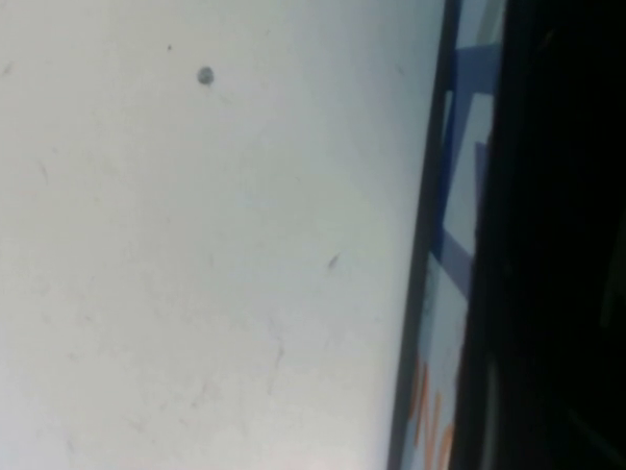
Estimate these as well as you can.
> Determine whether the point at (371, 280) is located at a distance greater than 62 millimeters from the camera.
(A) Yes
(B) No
(A) Yes
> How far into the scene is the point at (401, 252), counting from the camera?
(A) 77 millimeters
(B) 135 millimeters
(B) 135 millimeters
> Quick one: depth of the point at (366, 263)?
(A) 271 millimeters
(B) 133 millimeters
(B) 133 millimeters
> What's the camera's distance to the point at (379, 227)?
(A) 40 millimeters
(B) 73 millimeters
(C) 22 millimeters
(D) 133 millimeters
(D) 133 millimeters
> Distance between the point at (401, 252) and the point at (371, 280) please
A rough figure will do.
9 millimeters
